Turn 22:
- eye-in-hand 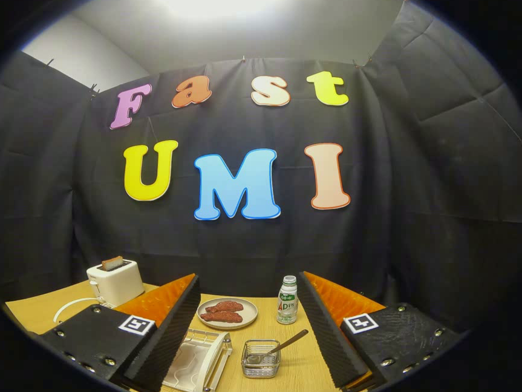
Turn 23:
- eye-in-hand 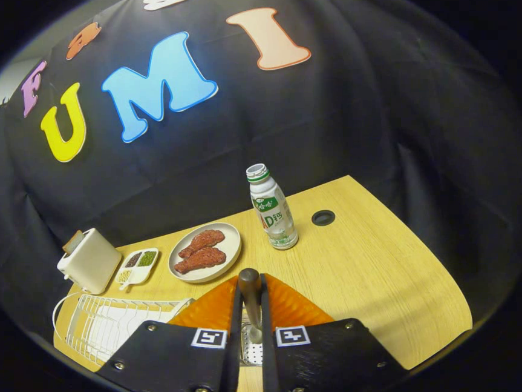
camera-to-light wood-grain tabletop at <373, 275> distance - 0.25m
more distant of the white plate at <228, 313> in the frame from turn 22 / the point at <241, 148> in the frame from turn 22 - the point at <241, 148> in the frame from turn 22
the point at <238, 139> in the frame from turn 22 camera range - 0.81m
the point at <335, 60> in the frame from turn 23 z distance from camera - 0.42m
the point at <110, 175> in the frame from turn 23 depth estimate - 0.53m
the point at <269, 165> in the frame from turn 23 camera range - 0.56m
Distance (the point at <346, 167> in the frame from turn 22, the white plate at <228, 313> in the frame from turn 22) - 0.77m
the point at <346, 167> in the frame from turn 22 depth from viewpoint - 0.78m
